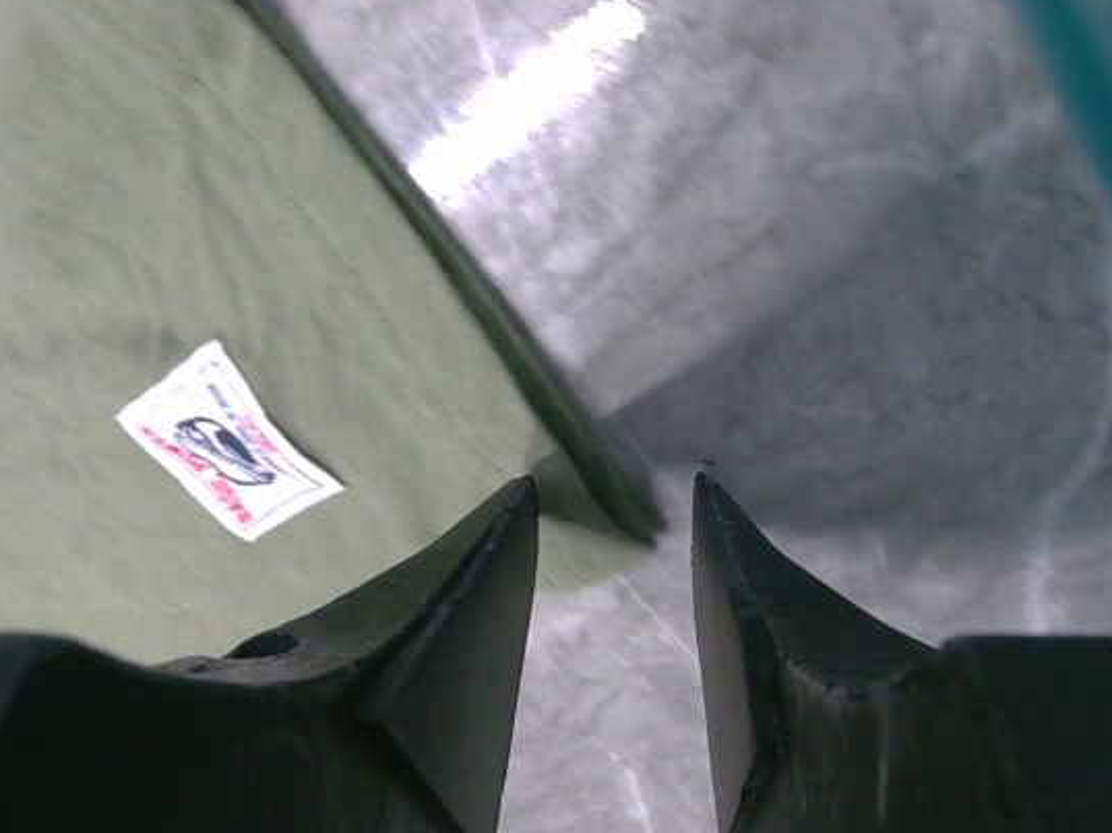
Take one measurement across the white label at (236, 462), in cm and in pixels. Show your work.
Physical size ≈ 4.0 cm
Edges: (165, 378), (286, 520)
Apparent size = √((286 − 165)² + (520 − 378)²) = 187 px
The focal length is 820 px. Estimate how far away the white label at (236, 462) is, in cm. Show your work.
Distance = focal length × physical size ÷ apparent size = 820 × 4.0 ÷ 187 = 17.5 cm
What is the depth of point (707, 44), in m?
0.115
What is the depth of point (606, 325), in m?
0.140
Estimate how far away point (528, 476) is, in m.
0.159
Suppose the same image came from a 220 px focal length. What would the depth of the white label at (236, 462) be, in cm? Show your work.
Distance = focal length × physical size ÷ apparent size = 220 × 4.0 ÷ 187 = 4.7 cm
